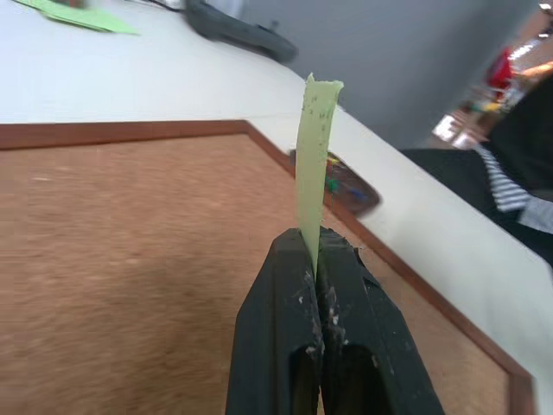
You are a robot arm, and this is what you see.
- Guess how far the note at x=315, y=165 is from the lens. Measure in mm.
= 75
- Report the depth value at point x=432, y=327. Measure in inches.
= 9.2
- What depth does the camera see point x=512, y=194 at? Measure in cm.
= 78.8
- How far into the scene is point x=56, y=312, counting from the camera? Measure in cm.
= 11.8
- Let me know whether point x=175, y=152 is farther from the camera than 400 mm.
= no
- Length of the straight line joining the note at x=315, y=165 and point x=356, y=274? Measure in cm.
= 2.5
